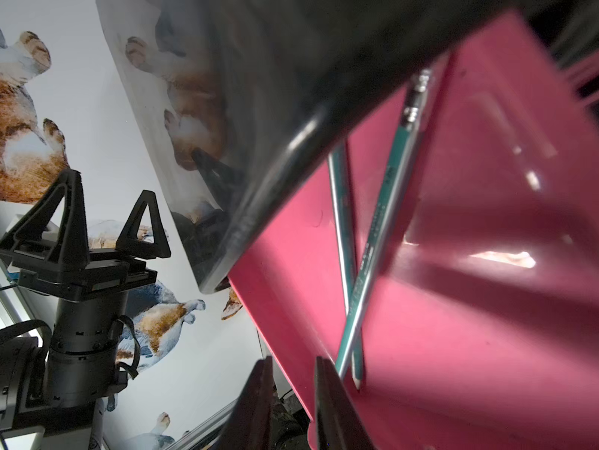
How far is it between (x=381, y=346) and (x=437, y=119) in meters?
0.104

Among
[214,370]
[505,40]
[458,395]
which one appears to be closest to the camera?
[505,40]

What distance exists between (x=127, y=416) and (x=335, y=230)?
2.403ft

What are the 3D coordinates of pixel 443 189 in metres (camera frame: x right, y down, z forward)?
(0.042, -0.010, 0.075)

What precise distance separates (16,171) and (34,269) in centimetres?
31.1

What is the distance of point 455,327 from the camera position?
9.1 cm

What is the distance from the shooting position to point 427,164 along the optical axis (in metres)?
0.075

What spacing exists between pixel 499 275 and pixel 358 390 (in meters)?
0.118

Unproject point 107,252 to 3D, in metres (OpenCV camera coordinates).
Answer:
(-0.193, 0.026, 0.247)

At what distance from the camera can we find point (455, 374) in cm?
9.9

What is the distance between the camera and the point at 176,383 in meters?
0.618

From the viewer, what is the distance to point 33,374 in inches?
8.65

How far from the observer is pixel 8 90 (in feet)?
1.161

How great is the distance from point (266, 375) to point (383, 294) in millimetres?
59

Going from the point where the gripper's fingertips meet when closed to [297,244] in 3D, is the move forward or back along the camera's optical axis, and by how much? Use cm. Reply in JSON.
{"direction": "forward", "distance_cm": 5.1}

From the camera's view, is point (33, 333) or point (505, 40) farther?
point (33, 333)

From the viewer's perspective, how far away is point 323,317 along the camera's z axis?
0.158 meters

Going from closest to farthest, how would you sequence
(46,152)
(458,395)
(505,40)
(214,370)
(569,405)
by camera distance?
1. (505,40)
2. (569,405)
3. (458,395)
4. (46,152)
5. (214,370)

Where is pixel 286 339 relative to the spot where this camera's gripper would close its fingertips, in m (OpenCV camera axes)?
(-0.008, 0.021, 0.076)

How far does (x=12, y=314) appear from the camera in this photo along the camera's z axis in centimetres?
39.7

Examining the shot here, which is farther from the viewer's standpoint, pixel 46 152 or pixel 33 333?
pixel 46 152

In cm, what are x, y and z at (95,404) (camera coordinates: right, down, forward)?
(-20.8, 17.0, 24.8)

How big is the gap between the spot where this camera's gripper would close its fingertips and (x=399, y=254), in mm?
57

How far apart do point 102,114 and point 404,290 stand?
535 mm

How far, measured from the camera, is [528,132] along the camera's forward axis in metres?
0.053

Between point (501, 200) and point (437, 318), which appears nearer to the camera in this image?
point (501, 200)

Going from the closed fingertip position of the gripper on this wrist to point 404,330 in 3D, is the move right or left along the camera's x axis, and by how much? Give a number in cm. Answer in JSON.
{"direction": "right", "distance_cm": 4.8}
